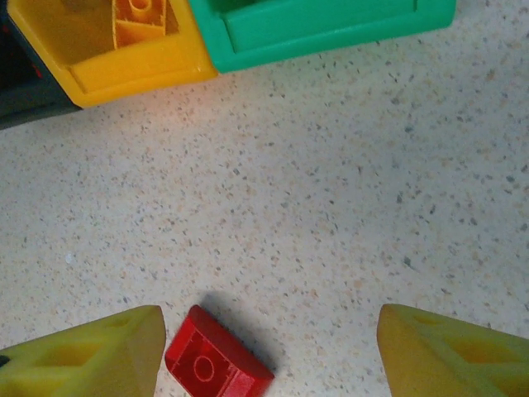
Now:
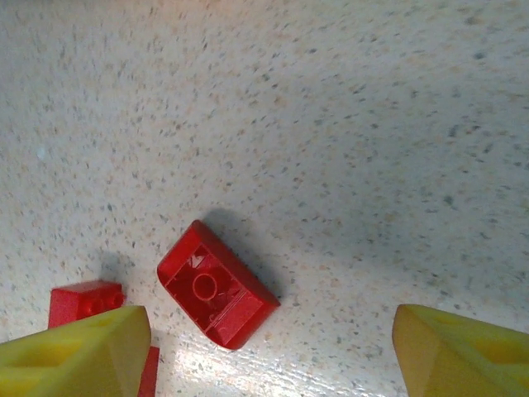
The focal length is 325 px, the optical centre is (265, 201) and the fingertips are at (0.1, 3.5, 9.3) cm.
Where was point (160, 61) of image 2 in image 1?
[153, 169]
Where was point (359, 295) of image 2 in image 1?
[344, 361]
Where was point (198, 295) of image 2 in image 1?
[199, 377]
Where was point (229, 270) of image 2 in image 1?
[221, 351]
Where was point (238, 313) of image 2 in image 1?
[234, 391]
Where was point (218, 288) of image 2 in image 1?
[215, 368]
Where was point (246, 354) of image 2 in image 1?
out of view
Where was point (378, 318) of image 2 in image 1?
[365, 381]
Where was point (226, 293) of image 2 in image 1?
[222, 373]
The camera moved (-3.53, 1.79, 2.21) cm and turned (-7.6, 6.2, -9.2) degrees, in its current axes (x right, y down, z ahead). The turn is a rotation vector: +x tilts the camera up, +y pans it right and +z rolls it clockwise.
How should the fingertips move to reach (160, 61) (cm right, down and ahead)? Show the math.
In image 1: (153, 169)
Lens distortion: small
With the camera's turn undone = (153, 169) rotated by (7.6, -6.2, 9.2) degrees = (119, 100)
Disparity in x = 119 - 160 = -41 px
Pixels from centre = 119 - 265 = -146 px
Depth = (focal length * move right - pixels from centre * move ahead) / disparity = (325 * (-3.53) - (-146) * 2.21) / (-41) = (-1147.25 - (-322.66)) / (-41) = -824.59 / (-41) = 20.1 cm
Right of the camera = (x - centre x) * depth / focal length = (160 - 265) * 20.1 / 325 = -6.5 cm
Down from the camera = (y - centre y) * depth / focal length = (61 - 201) * 20.1 / 325 = -8.7 cm
From the fingertips = (right, down, depth) - fingertips = (-6.5, -8.7, 20.1) - (0.1, 3.5, 9.3) = (-6.6, -12.2, 10.8) cm
Between the fingers? no
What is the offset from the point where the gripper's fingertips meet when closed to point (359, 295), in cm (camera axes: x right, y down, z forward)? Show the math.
In image 1: (344, 361)
Lens distortion: small
With the camera's turn undone = (344, 361) rotated by (7.6, -6.2, 9.2) degrees = (283, 315)
Disparity in x = 283 - 359 = -76 px
Pixels from centre = 283 - 265 = 18 px
Depth = (focal length * move right - pixels from centre * move ahead) / disparity = (325 * (-3.53) - 18 * 2.21) / (-76) = (-1147.25 - 39.78) / (-76) = -1187.03 / (-76) = 15.6 cm
Right of the camera = (x - centre x) * depth / focal length = (359 - 265) * 15.6 / 325 = 4.5 cm
Down from the camera = (y - centre y) * depth / focal length = (295 - 201) * 15.6 / 325 = 4.5 cm
From the fingertips = (right, down, depth) - fingertips = (4.5, 4.5, 15.6) - (0.1, 3.5, 9.3) = (4.4, 1.0, 6.3) cm
Between the fingers? no
